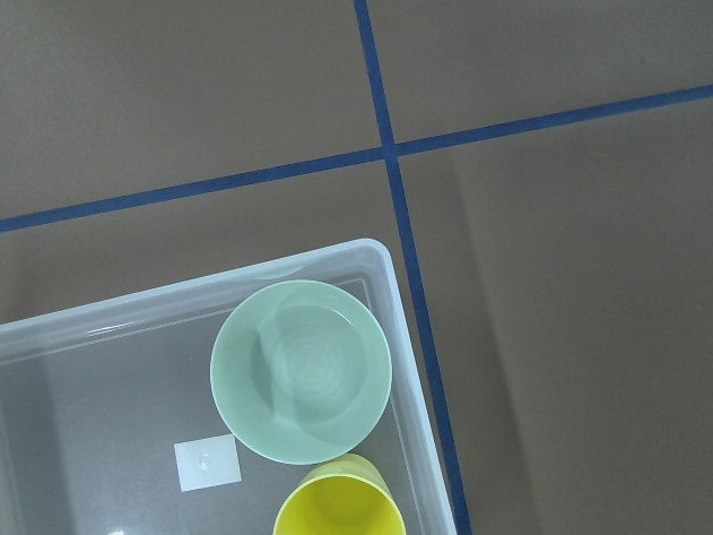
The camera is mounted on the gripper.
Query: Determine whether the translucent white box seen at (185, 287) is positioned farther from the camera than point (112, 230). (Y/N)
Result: N
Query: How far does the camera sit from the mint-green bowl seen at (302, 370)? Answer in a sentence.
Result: Looking through the camera, the mint-green bowl seen at (302, 370) is about 38.6 cm away.
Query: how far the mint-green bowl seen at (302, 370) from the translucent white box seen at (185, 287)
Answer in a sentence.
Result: The direct distance between the mint-green bowl seen at (302, 370) and the translucent white box seen at (185, 287) works out to 12.2 cm.
